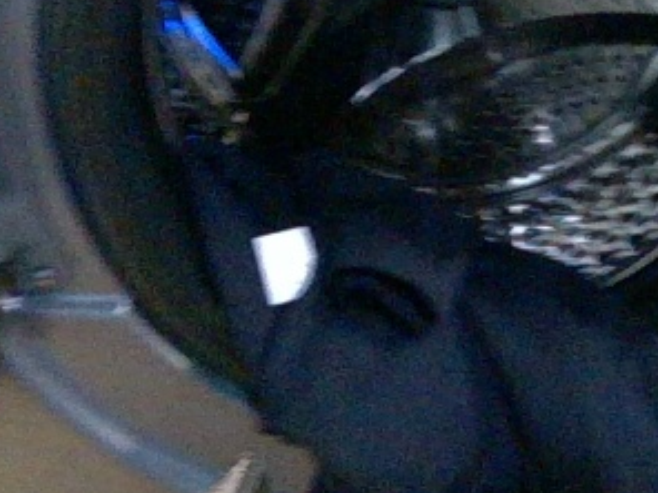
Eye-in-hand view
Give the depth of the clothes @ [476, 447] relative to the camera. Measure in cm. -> 45.2 cm
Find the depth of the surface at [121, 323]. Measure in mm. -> 474 mm
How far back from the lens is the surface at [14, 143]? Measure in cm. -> 41.4 cm
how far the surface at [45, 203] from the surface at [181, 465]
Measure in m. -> 0.183 m
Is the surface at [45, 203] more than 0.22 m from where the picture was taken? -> yes
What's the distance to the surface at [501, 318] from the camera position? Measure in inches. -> 19.0 in
